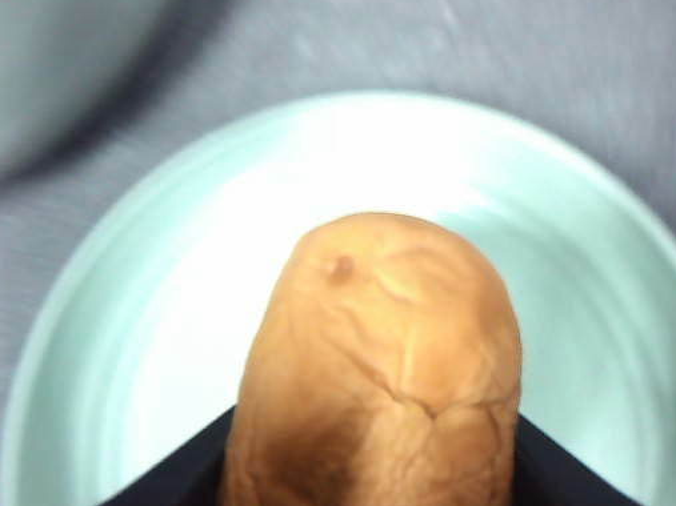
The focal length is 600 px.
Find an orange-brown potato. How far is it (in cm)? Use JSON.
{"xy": [368, 462], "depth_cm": 8.3}
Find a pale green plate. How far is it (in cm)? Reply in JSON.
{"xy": [635, 376], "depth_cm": 17.0}
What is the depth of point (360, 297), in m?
0.093
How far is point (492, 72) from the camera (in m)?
0.213
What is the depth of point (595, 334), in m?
0.175
